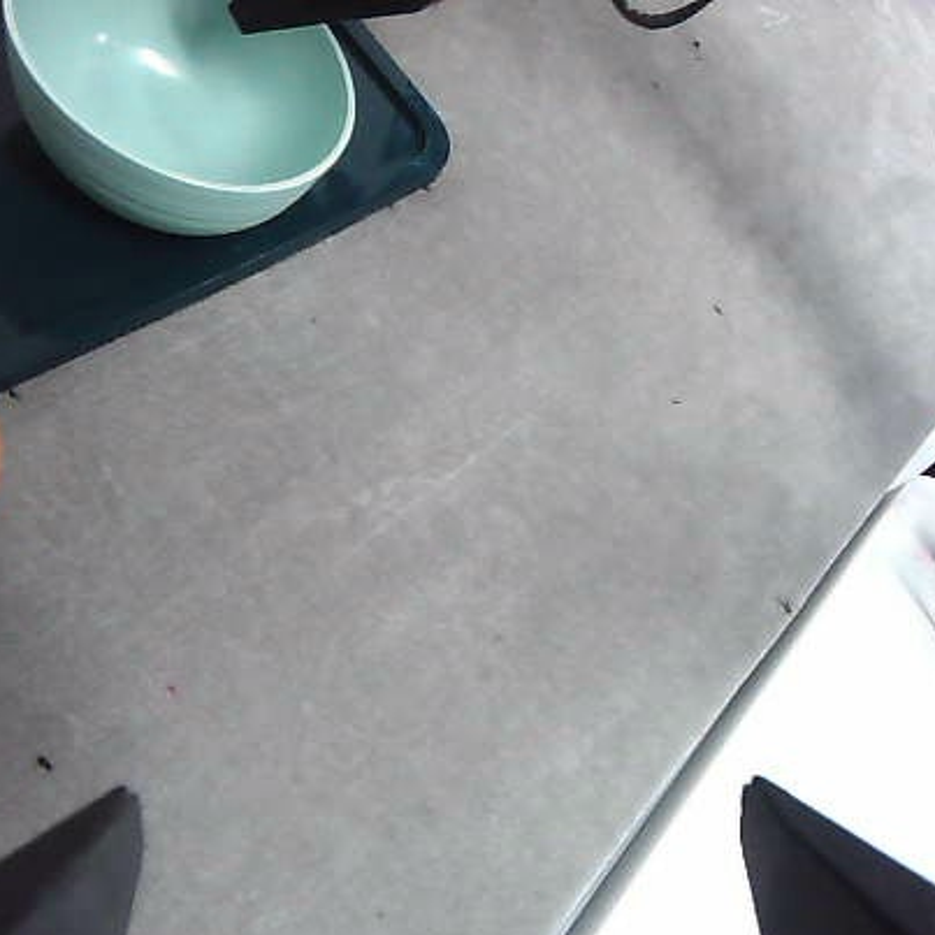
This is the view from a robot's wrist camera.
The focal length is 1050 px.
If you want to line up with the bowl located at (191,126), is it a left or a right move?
left
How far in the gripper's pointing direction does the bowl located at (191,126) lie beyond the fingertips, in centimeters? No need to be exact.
35
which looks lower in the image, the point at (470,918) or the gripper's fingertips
the point at (470,918)
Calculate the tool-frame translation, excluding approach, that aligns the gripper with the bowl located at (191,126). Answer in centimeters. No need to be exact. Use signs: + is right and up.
[-10, 8]
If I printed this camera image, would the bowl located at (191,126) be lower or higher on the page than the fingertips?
higher
